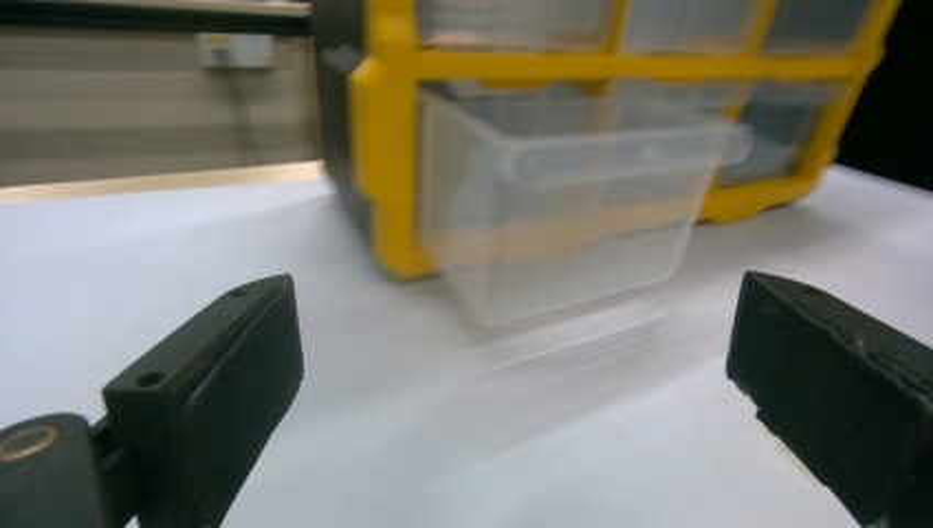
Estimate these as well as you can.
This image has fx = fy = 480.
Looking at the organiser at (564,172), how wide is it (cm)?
about 12.9 centimeters

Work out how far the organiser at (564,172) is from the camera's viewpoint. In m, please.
about 0.161 meters

